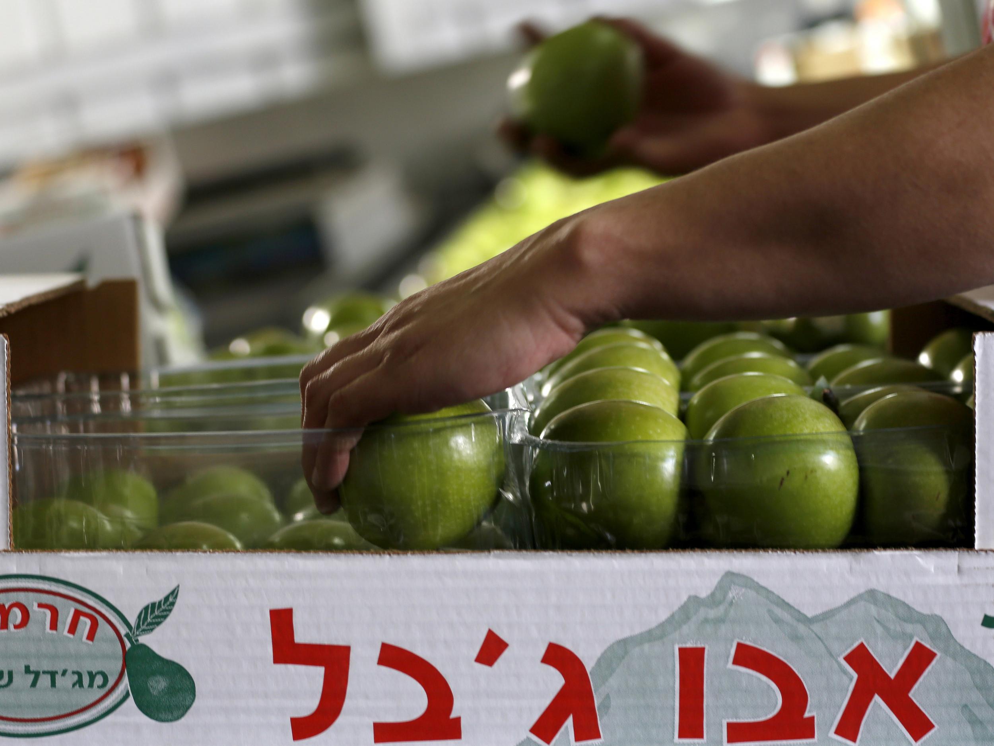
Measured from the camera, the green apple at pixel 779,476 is 65.3cm away.
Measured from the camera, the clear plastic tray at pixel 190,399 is 81.9cm away.
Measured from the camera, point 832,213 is 60.0cm away.
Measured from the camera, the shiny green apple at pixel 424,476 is 66.1cm away.
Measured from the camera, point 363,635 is 63.3cm away.
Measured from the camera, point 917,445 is 65.1cm away.
